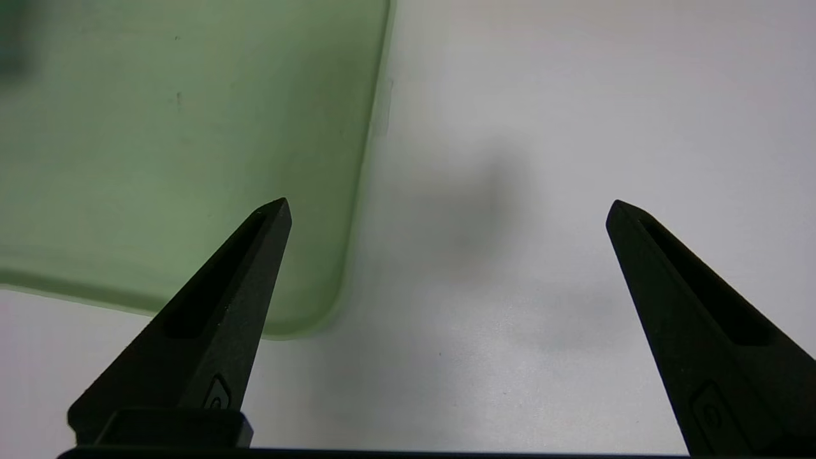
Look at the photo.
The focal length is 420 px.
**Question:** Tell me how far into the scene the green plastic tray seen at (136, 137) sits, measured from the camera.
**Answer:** 225 mm

